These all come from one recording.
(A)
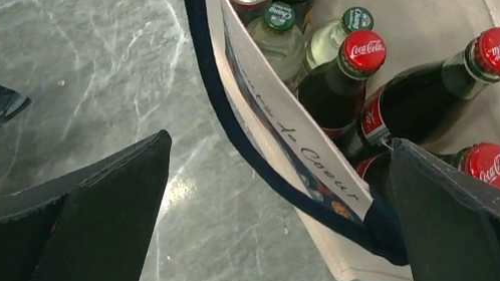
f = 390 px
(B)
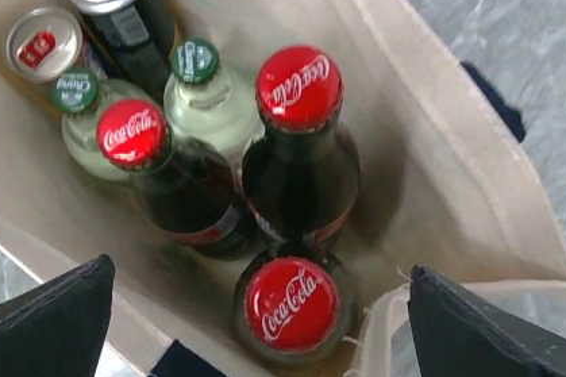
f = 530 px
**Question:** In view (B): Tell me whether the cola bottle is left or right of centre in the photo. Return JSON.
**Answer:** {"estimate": "left"}

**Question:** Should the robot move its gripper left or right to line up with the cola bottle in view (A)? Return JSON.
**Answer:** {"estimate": "right"}

